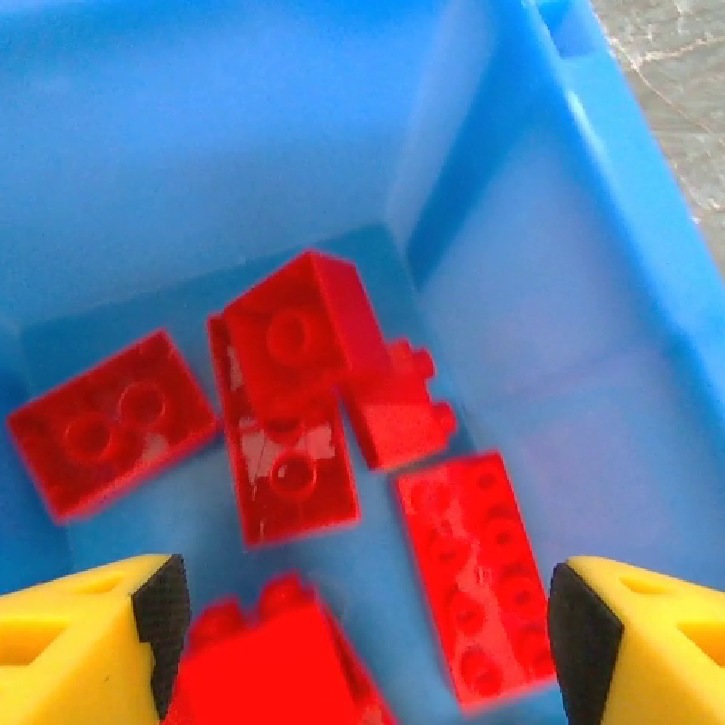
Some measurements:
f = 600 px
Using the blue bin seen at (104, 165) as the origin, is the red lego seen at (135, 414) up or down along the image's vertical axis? Down
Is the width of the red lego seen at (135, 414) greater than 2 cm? Yes
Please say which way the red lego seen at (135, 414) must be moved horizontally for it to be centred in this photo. Right
